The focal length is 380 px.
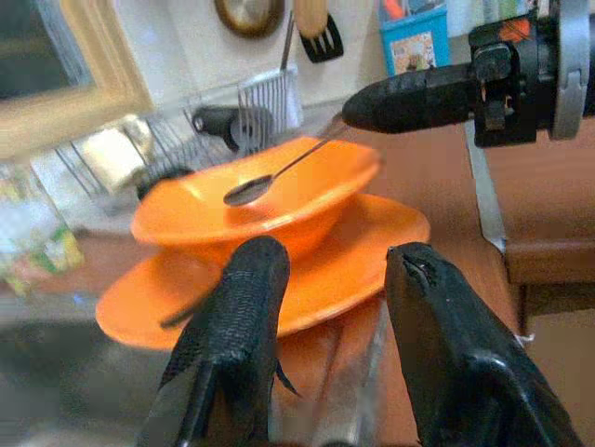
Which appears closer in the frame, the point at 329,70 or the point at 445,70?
the point at 445,70

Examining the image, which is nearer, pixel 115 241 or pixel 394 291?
pixel 394 291

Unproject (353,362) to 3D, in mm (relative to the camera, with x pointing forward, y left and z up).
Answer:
(191, -27, -69)

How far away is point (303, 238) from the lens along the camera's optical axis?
0.23 meters

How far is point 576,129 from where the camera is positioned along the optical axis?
6.87 inches

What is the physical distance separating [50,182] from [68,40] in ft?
0.93

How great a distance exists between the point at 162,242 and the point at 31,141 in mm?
443

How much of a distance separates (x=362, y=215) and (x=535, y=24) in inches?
6.53

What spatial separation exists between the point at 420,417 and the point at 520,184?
11.70 inches

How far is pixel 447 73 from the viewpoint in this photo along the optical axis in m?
0.19

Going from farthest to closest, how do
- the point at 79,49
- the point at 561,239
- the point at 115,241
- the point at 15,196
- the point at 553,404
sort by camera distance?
the point at 79,49
the point at 115,241
the point at 15,196
the point at 561,239
the point at 553,404

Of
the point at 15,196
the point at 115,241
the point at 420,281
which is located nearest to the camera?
the point at 420,281

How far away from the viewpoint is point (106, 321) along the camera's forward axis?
0.23 meters

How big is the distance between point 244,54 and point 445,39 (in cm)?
43.5

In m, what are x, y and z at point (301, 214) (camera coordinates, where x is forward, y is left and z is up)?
(0.204, 0.000, 0.007)

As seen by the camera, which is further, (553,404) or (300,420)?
(300,420)

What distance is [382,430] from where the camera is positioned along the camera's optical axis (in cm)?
16.3

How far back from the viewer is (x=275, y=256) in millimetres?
90

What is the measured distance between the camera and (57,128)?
1.809 ft

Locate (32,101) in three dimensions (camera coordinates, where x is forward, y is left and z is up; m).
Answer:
(0.566, 0.410, 0.191)

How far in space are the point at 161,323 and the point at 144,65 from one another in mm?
642

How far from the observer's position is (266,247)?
0.302ft

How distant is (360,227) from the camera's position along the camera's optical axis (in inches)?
11.24
